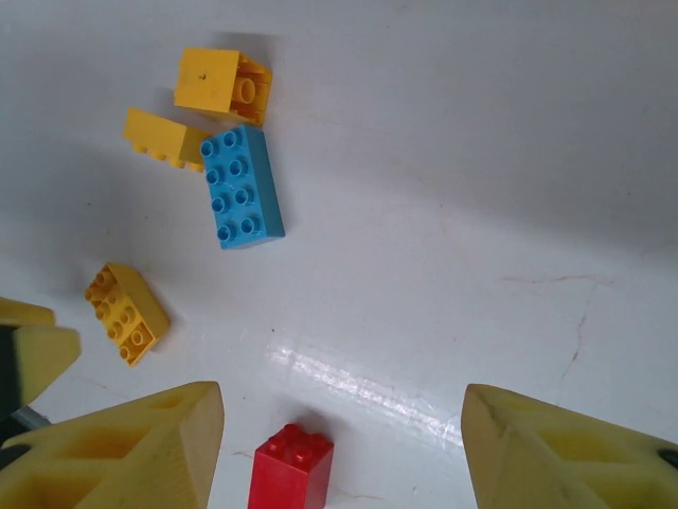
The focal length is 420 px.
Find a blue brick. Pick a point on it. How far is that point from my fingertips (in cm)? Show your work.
Where the fingertips would meet: pixel (342, 403), depth ≈ 9.4 cm
Blue brick: pixel (246, 209), depth ≈ 22.6 cm
Forward = object depth − fingertip depth = 22.6 − 9.4 = 13.2 cm
Right of the fingertips ≈ -5.0 cm
Down from the fingertips ≈ -5.8 cm
Distance = √(forward² + right² + down²) = √(13.2² + (-5.0)² + (-5.8)²) = 15.3 cm
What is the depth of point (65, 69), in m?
0.312
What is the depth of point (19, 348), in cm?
18.0
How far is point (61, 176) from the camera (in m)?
0.317
